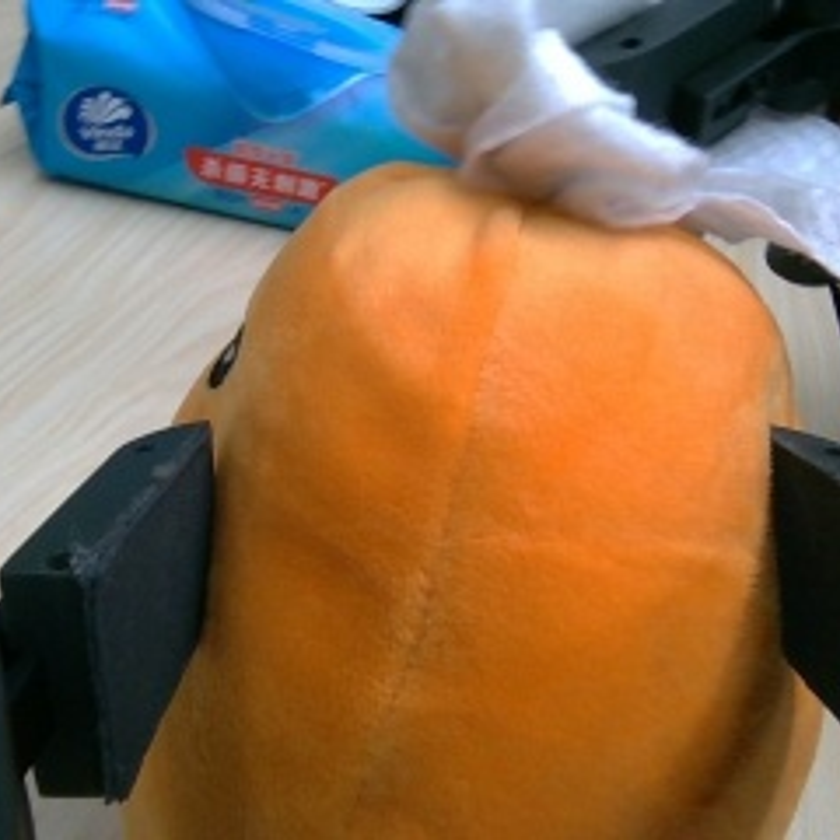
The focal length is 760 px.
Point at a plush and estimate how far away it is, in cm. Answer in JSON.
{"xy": [495, 393], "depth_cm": 7.8}
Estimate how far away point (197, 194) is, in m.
0.31
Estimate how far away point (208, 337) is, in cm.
26.8
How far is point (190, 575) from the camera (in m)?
0.09
